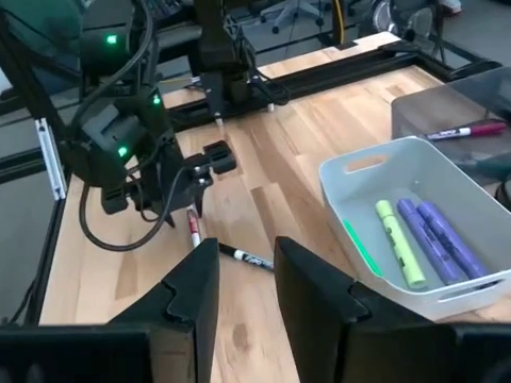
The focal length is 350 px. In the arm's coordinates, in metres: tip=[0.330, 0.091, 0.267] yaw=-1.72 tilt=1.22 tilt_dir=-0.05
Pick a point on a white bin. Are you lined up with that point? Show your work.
White bin: at (458, 301)
Spot straight below the gripper: below the picture
Error right in the picture ≈ 0.151 m
Error up in the picture ≈ 0.100 m
Picture right, in the arm's axes = (cos(yaw), sin(yaw)) = (cos(-1.72), sin(-1.72)) = (-0.149, -0.989)
Picture up, in the arm's axes = (-sin(yaw), cos(yaw)) = (0.989, -0.149)
Move = error right × picture right + error up × picture up = 0.151 × (-0.149, -0.989) + 0.100 × (0.989, -0.149) = (0.076, -0.164) m
Target = tip + move = (0.330, 0.091) + (0.076, -0.164) = (0.406, -0.073) m
Distance to move = √(0.076² + (-0.164)²) = 0.181 m
Lined up (within 0.02 m)? 0.181 ≥ 0.02, so no
